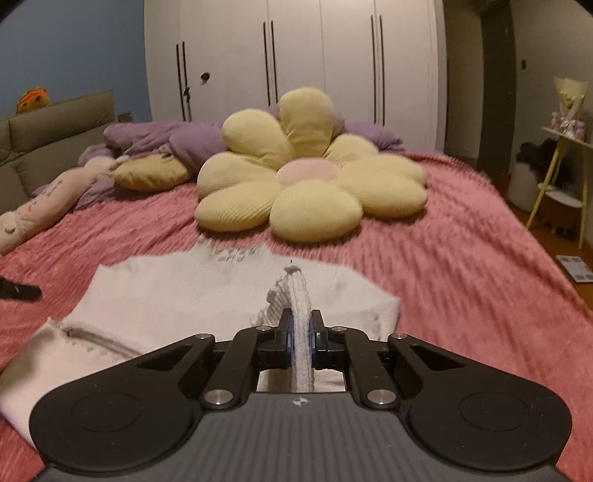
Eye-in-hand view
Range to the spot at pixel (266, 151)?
roughly 616 mm
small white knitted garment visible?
yes
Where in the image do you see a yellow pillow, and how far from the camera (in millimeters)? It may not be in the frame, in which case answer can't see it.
(152, 172), 708 mm
